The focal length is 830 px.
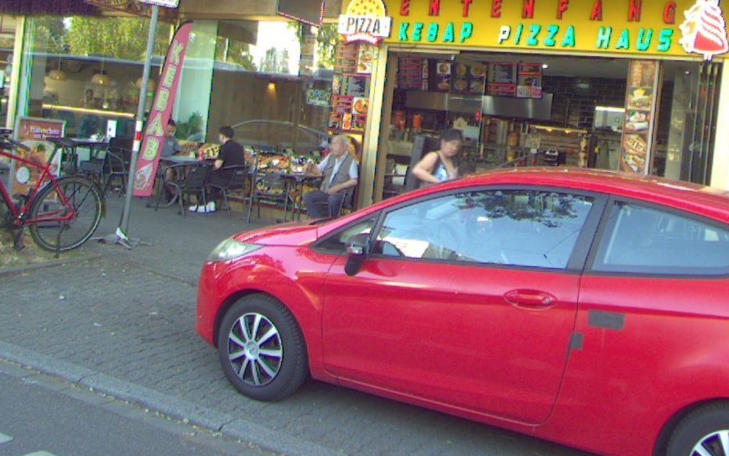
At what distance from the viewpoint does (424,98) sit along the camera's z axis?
16222mm

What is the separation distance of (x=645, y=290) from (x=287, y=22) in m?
8.75

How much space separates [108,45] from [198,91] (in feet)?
29.5

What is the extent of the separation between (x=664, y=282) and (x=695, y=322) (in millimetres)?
211

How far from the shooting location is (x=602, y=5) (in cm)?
935

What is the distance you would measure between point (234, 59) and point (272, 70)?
4.56 feet

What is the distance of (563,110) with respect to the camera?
15.6 meters

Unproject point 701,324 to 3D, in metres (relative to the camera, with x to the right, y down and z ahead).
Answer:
(1.48, 0.40, 3.66)

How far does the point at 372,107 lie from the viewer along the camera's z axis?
11.0 m

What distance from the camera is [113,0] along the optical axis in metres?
11.6

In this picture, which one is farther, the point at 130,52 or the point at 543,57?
the point at 130,52

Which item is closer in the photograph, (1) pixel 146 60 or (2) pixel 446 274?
(2) pixel 446 274

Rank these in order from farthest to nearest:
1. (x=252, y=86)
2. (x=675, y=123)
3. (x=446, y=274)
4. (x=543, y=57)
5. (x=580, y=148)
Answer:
(x=580, y=148)
(x=252, y=86)
(x=675, y=123)
(x=543, y=57)
(x=446, y=274)

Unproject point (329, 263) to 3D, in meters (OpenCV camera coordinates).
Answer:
(-0.19, 0.18, 4.49)

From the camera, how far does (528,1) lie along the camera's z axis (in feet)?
32.1

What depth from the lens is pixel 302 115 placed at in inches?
594

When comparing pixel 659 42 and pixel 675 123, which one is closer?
pixel 659 42

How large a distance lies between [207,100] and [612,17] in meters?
6.46

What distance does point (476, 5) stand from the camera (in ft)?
33.3

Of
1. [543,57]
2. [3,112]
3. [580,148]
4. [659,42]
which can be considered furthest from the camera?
[3,112]

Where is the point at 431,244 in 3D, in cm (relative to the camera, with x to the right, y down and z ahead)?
(38, 9, 466)

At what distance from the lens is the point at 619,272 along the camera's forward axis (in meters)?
3.87

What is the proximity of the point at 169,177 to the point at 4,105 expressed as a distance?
22.4ft
